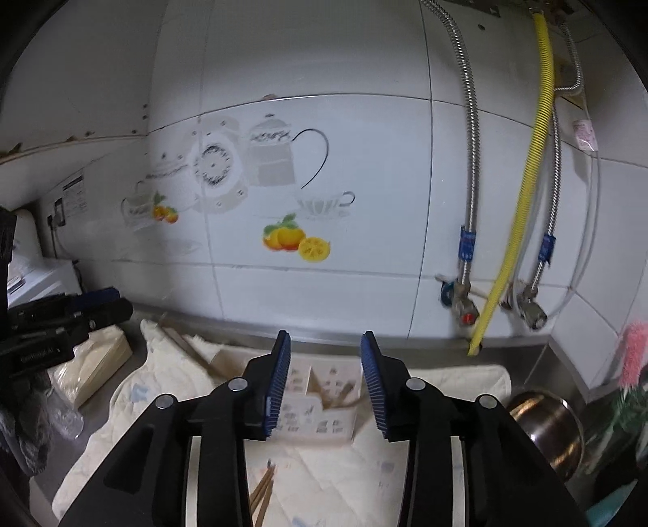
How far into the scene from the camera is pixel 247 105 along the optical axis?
0.28 metres

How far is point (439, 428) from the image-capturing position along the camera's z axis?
0.188 ft

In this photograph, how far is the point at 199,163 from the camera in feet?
1.06

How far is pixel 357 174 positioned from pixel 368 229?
7.6 centimetres

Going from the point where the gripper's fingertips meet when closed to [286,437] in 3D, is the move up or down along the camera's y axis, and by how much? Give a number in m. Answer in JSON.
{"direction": "down", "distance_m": 0.201}

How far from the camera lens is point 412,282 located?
352 millimetres

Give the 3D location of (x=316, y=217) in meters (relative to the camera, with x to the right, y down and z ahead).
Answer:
(-0.010, -0.079, 0.335)

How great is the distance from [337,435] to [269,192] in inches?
14.08

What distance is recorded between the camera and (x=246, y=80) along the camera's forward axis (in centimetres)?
26.0

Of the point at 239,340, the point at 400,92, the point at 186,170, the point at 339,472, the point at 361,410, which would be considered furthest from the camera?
the point at 239,340

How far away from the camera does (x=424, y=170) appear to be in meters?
0.28

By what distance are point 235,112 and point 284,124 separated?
0.08m

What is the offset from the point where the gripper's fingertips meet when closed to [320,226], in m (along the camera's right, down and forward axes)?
(-0.005, -0.104, 0.209)

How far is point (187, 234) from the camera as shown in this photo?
1.239 feet

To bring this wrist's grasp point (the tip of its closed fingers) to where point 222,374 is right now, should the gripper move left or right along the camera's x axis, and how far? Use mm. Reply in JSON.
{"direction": "left", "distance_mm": 128}

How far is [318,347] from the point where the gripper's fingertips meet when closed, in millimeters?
282

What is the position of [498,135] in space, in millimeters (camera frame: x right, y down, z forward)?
(239, -192, 237)

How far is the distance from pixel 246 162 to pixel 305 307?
0.24m

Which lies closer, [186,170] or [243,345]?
[186,170]

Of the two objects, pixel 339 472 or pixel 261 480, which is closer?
pixel 261 480

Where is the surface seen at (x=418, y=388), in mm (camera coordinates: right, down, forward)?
(33, 39, 76)

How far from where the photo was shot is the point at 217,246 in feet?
1.24

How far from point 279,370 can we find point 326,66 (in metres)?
0.35

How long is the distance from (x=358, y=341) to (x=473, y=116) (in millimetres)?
369

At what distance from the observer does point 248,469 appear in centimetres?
27.2

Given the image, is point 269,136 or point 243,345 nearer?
point 269,136

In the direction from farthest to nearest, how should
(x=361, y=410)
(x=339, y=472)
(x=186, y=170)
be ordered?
1. (x=361, y=410)
2. (x=186, y=170)
3. (x=339, y=472)
